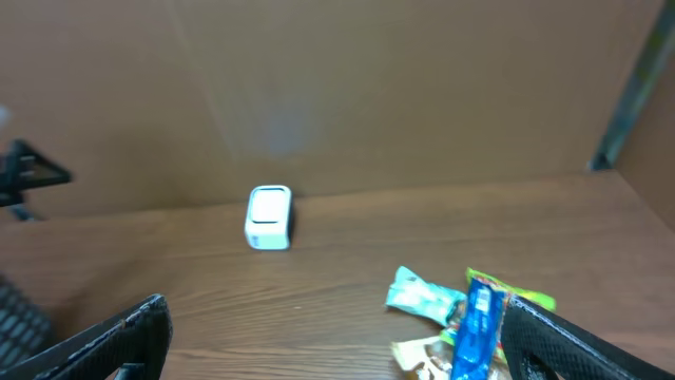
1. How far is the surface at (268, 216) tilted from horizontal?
Around 17°.
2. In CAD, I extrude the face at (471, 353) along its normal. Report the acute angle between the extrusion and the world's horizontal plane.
Around 78°.
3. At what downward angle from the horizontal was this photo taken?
Around 42°.
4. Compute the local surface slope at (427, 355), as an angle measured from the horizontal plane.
Around 13°.
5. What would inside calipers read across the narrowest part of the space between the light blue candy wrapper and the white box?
Around 0.234 m.
